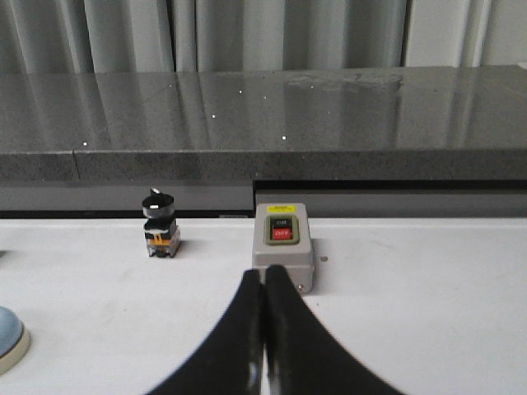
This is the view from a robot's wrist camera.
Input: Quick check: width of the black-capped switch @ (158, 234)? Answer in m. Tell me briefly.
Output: Side to side, the width of the black-capped switch @ (158, 234) is about 0.036 meters.
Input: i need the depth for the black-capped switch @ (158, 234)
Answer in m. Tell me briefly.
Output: The black-capped switch @ (158, 234) sits 0.448 meters from the camera.
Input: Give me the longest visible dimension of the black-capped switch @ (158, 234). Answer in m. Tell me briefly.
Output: The real-world length of the black-capped switch @ (158, 234) comes to approximately 0.076 meters.
